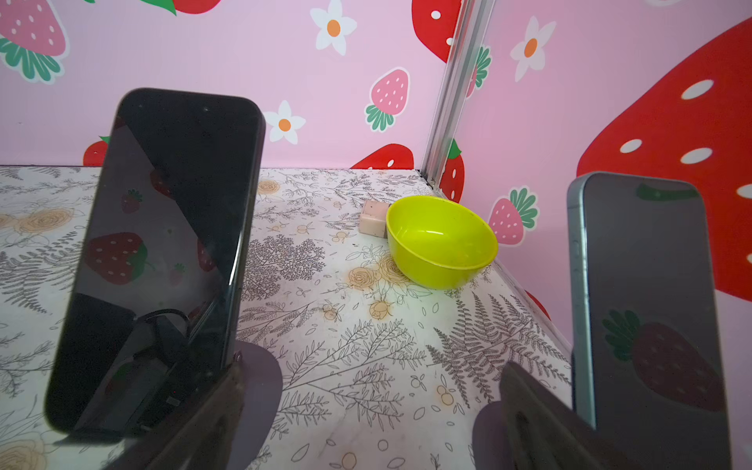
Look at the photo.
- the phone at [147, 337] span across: 7.2 centimeters
